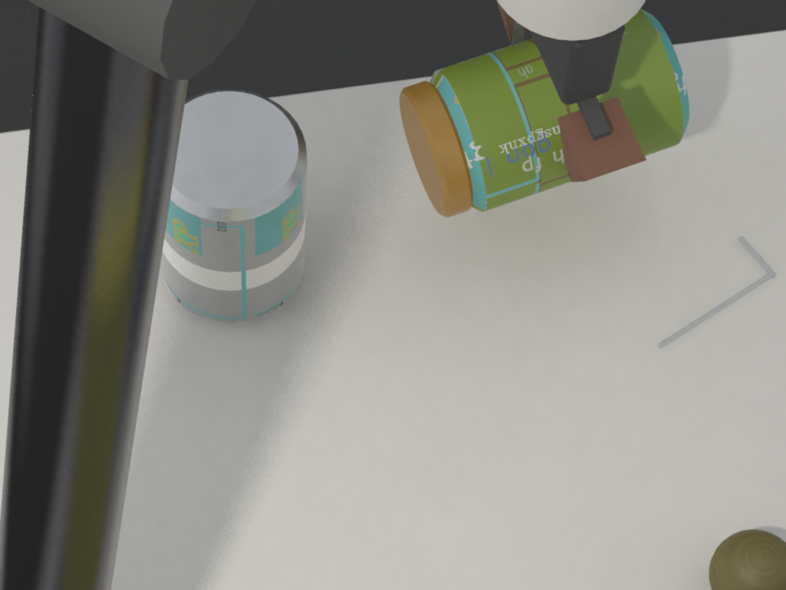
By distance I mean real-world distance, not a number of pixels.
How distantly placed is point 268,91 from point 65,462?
1.266 m

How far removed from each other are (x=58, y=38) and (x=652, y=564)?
573 mm

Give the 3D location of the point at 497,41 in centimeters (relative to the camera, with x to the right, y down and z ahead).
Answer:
(9.7, -23.5, 191.1)

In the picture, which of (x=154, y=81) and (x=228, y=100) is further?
(x=228, y=100)

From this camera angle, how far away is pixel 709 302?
1.077 meters

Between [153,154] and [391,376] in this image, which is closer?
[153,154]

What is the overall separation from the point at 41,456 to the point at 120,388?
3.8 cm

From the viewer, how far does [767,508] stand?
102.2cm

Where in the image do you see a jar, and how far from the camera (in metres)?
[513,111], 1.001 metres

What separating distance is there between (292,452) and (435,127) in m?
0.175

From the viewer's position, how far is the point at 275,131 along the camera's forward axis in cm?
98.3

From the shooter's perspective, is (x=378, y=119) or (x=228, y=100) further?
(x=378, y=119)

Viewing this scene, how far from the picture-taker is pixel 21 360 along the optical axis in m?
0.606

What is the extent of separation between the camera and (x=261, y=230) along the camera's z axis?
978 millimetres

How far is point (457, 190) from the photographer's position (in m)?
1.008

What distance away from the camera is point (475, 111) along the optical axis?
999mm

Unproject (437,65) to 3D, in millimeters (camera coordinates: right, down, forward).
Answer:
(40, -210, 1894)

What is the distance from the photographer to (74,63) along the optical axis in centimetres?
50.9
